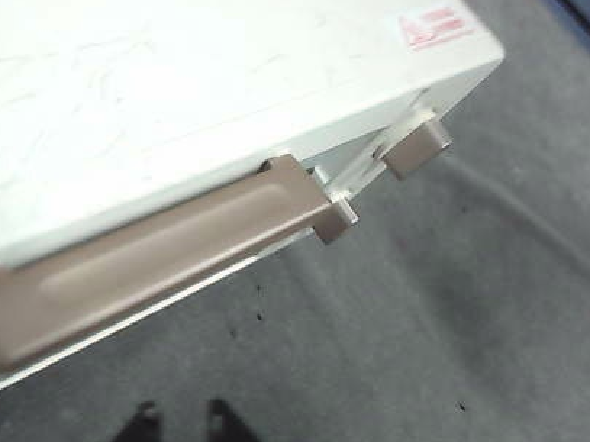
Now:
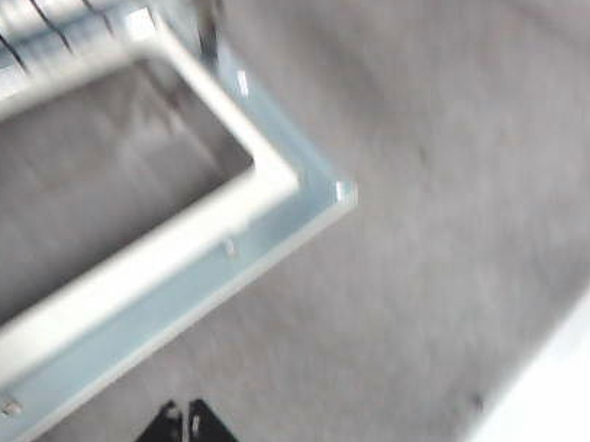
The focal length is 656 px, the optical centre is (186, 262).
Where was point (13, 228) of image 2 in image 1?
out of view
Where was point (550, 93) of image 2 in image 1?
[574, 336]
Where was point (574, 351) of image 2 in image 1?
out of view
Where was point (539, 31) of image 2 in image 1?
[568, 269]
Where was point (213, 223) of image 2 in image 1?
out of view
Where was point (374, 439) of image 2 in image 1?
out of view
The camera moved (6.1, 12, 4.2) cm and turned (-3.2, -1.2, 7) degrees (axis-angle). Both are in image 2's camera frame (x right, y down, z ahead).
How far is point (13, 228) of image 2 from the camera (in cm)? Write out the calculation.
In image 1: out of view, so can't triangulate
Depth by eye ≈ 32.3 cm
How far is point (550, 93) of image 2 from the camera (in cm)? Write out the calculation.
In image 1: (574, 336)
Lens distortion: small
Without the rotation = (574, 336) rotated by (3.2, 1.2, -7) degrees = (596, 251)
Parallax in y = 251 - 93 = 158 px
Pixels from centre = 251 - 262 = -11 px
Depth = (focal length * move down - pixels from centre * move ahead) / parallax = (656 * 12 - (-11) * 4.2) / 158 = (7872 - (-46.2)) / 158 = 7918.2 / 158 = 50.1 cm
